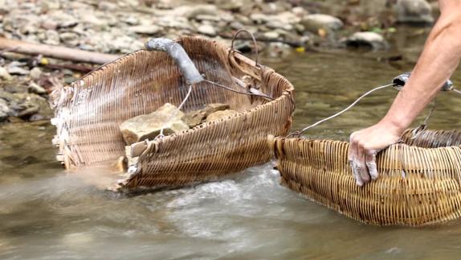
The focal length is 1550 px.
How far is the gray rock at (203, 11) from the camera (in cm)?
1703.1
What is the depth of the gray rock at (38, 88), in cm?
1129.7
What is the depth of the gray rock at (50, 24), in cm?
1403.9
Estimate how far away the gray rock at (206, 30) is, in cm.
1596.1
